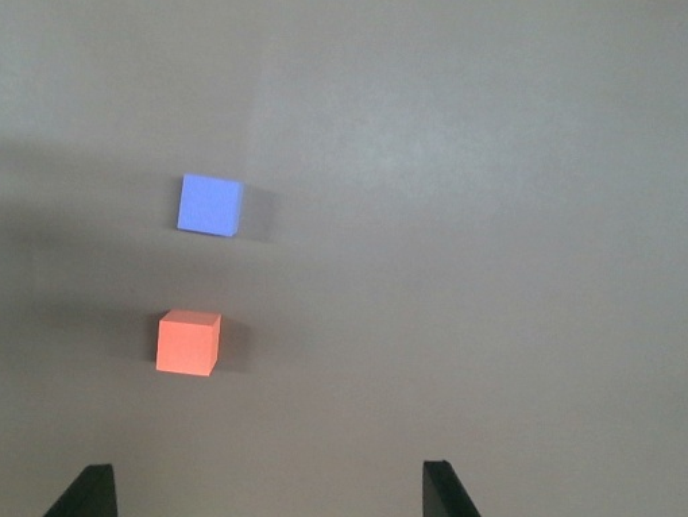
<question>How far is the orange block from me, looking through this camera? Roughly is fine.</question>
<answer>It's about 59 cm away.</answer>
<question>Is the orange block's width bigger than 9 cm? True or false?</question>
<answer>false</answer>
